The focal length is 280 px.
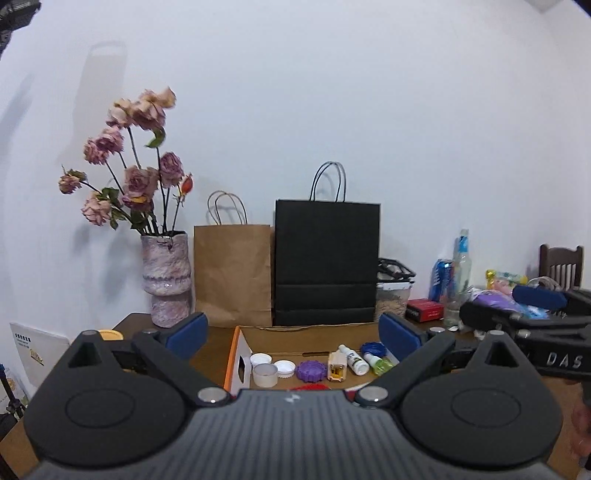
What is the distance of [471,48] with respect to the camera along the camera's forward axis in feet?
2.298

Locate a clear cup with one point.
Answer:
[265,374]

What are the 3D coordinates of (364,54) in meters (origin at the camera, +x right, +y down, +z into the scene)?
(0.218, -0.600, 0.685)

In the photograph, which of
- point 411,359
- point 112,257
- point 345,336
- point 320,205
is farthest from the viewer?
point 112,257

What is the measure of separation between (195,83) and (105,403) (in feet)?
2.730

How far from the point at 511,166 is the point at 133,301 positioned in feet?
4.600

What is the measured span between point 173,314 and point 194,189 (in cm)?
33.5

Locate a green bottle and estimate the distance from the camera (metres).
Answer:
(378, 364), 0.474 metres

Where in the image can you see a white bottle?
(353,358)

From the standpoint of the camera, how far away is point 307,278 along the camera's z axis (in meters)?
0.651

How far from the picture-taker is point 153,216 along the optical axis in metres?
0.570

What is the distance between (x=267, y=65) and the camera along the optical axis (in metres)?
0.669

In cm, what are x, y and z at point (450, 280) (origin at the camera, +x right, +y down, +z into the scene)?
(48.2, 10.4, 75.3)

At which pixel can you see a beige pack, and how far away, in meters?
(336, 367), 0.451 meters

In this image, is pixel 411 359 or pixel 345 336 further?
pixel 345 336

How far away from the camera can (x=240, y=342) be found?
1.597 feet

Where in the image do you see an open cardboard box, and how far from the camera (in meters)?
(236, 354), 0.429 meters

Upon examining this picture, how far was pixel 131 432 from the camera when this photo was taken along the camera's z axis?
4.0cm

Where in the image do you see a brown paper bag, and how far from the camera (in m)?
[233,275], 0.676 m

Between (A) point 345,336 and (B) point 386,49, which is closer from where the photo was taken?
(A) point 345,336

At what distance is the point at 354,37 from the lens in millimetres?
674

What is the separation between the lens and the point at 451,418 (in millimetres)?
45

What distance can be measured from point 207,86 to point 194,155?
0.210 meters
